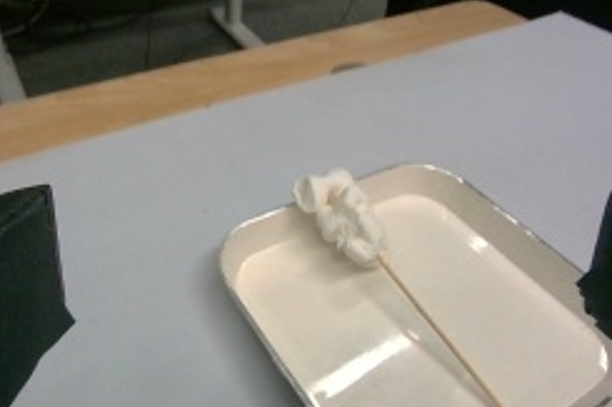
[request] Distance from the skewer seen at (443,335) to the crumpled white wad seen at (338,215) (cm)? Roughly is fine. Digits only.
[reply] 7
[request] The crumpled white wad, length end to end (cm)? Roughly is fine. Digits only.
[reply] 5
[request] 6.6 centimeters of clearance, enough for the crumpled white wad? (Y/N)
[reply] Y
